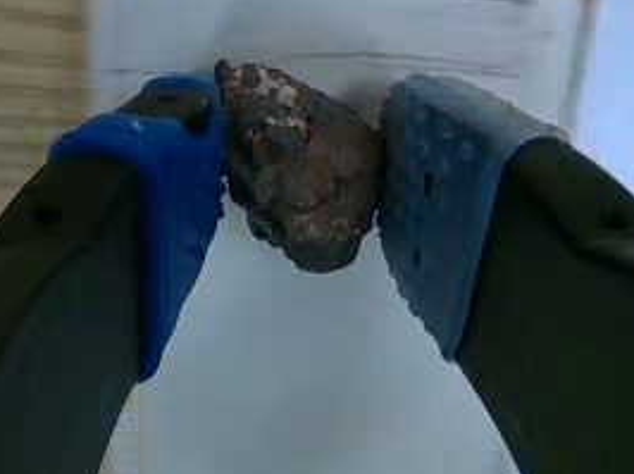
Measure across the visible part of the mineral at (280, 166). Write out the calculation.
Actual size ~ 2.2 cm
Opposite edges: (222, 166), (380, 166)
Size in pixels = 380 - 222 = 158 px
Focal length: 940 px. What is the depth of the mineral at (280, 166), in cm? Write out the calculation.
Distance = focal length * actual size / size in pixels = 940 * 2.2 / 158 = 13.1 cm
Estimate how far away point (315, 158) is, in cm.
12.9
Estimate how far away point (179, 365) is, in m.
0.138
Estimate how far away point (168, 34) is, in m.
0.120
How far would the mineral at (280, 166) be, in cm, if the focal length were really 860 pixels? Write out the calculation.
Distance = focal length * actual size / size in pixels = 860 * 2.2 / 158 = 12.0 cm
